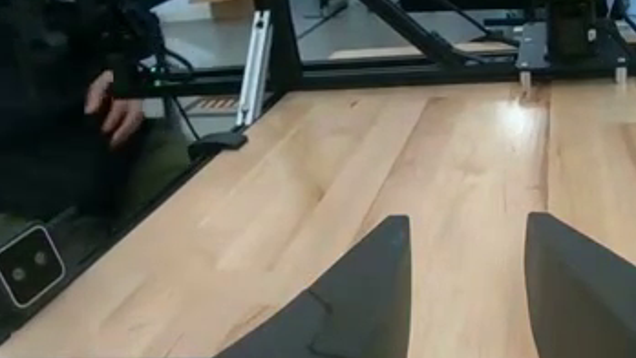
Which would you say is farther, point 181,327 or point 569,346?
point 181,327

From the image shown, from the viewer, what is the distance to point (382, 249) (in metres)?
0.09

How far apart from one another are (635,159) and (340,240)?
0.25 metres

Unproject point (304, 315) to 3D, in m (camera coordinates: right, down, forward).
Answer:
(-0.001, 0.015, 0.069)

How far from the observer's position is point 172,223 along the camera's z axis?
1.699 feet

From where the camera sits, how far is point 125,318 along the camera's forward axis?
1.339ft

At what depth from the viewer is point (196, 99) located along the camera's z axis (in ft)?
2.76

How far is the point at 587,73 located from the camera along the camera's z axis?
0.63 meters

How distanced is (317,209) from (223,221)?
0.08m

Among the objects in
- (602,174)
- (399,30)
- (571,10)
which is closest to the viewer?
(602,174)

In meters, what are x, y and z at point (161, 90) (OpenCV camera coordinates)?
(-0.210, -0.123, 0.850)

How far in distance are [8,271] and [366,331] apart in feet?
1.36

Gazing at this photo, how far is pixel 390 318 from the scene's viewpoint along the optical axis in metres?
0.07

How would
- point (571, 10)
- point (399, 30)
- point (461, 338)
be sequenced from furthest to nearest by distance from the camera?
point (399, 30)
point (571, 10)
point (461, 338)

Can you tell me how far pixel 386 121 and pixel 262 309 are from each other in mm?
307

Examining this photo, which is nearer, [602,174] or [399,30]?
[602,174]

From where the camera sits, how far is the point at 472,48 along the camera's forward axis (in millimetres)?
820

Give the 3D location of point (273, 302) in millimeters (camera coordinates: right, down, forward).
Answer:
(-26, 77, 388)

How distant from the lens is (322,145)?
60.9 cm

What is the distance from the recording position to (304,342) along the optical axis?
6.3cm

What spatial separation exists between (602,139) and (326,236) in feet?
0.87

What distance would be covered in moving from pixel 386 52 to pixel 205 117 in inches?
10.06

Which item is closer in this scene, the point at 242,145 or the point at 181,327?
the point at 181,327
